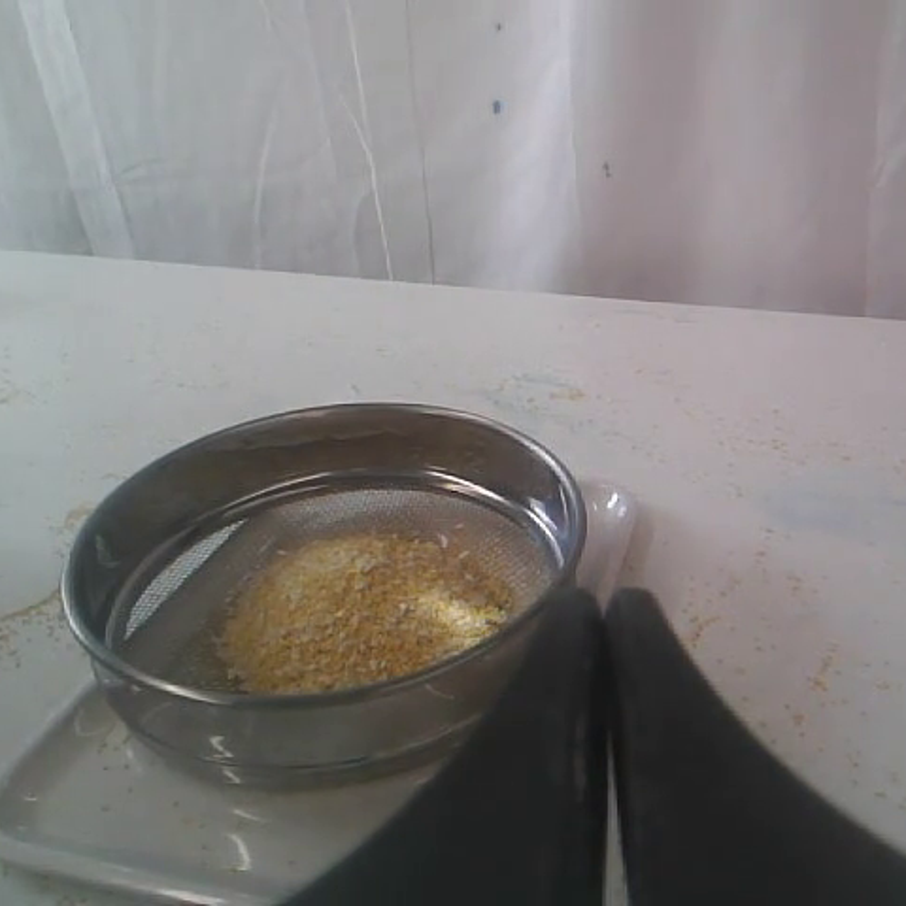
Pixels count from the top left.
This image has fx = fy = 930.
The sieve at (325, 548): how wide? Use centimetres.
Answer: 18.6
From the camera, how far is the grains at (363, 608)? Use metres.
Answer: 0.385
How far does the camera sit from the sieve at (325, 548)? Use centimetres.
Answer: 43.7
